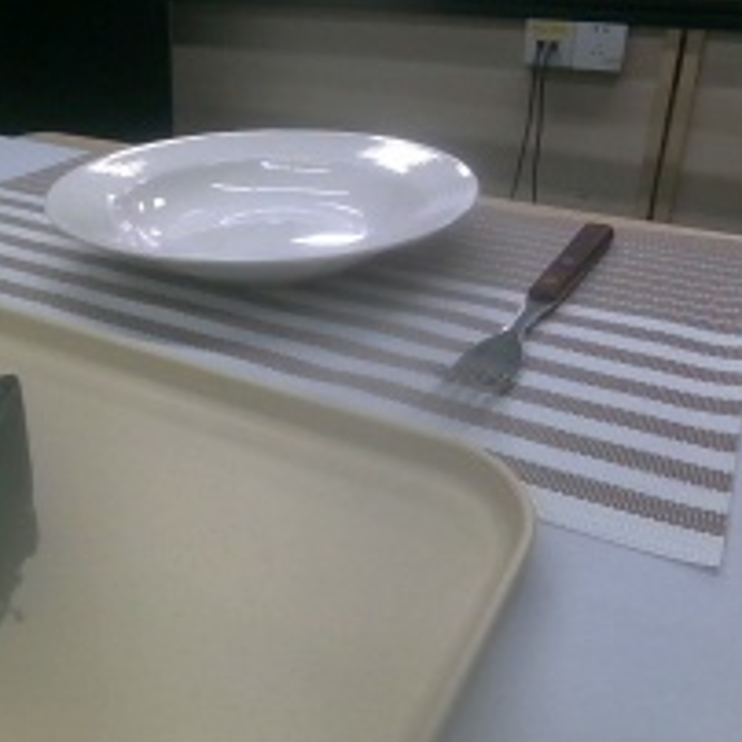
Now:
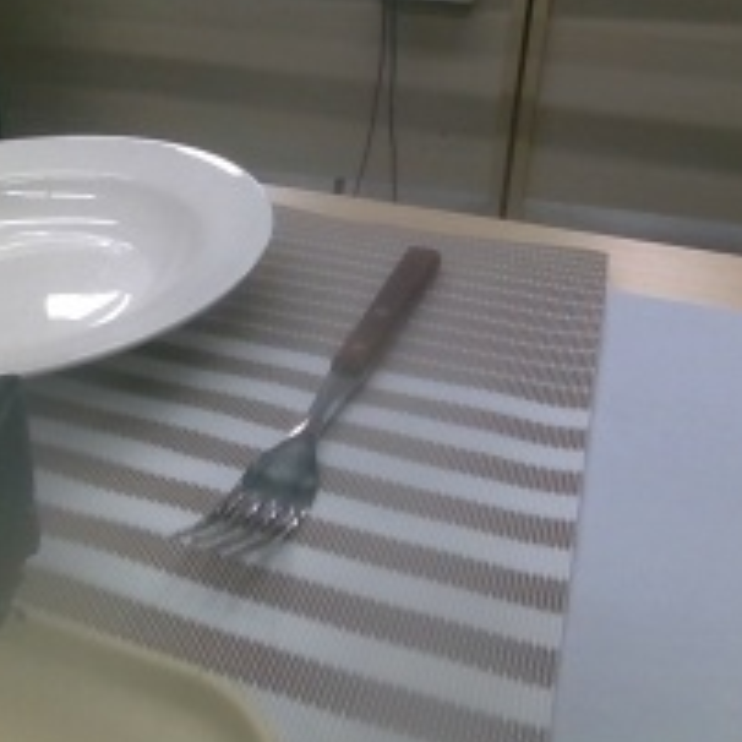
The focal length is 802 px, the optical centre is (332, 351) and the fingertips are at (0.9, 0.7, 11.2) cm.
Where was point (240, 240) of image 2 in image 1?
[448, 202]
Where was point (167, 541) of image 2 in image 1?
[407, 389]
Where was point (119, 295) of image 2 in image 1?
[351, 234]
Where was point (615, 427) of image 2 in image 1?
out of view
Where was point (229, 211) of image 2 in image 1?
[440, 184]
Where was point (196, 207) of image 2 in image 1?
[413, 180]
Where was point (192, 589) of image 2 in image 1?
[432, 416]
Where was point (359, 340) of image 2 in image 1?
[551, 276]
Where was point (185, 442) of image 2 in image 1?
[410, 334]
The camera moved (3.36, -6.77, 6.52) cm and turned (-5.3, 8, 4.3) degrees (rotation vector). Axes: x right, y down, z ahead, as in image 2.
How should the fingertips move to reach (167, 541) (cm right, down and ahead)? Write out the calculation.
Match in image 1: (407, 389)
Lens distortion: small
With the camera's turn undone = (407, 389) rotated by (5.3, -8, -4.3) degrees = (295, 313)
Parallax in y = 313 - 541 = -228 px
Pixels from centre = 313 - 351 = -38 px
Depth = (focal length × move down - pixels from centre × move ahead) / parallax = (802 × (-6.77) - (-38) × 6.52) / (-228) = (-5429.54 - (-247.76)) / (-228) = -5181.78 / (-228) = 22.7 cm
Right of the camera = (x - centre x) × depth / focal length = (167 - 332) × 22.7 / 802 = -4.7 cm
Down from the camera = (y - centre y) × depth / focal length = (541 - 351) × 22.7 / 802 = 5.4 cm
Offset = (right, down, depth) - fingertips = (-4.7, 5.4, 22.7) - (0.9, 0.7, 11.2) = (-5.6, 4.7, 11.5) cm
Is that point where the fingertips would close? no
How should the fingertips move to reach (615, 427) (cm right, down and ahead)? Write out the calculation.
Match in image 1: out of view, so can't triangulate
Depth ≈ 26.8 cm
Right of the camera = (x - centre x) × depth / focal length = (615 - 332) × 26.8 / 802 = 9.5 cm
Down from the camera = (y - centre y) × depth / focal length = (427 - 351) × 26.8 / 802 = 2.5 cm
Offset = (right, down, depth) - fingertips = (9.5, 2.5, 26.8) - (0.9, 0.7, 11.2) = (8.6, 1.8, 15.6) cm
Is that point where the fingertips would close? no
